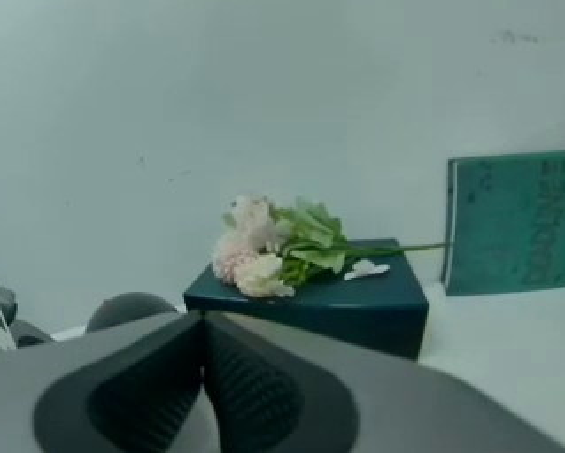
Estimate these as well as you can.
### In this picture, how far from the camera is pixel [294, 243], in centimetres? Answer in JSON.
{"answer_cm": 29.7}

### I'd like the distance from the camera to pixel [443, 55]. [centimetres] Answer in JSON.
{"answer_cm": 28.9}

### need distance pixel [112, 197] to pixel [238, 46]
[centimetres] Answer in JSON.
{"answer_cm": 35.9}

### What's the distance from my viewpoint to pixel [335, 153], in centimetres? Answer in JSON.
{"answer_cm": 35.2}

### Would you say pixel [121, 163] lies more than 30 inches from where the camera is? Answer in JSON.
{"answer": false}

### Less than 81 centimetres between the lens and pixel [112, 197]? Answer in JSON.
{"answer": true}

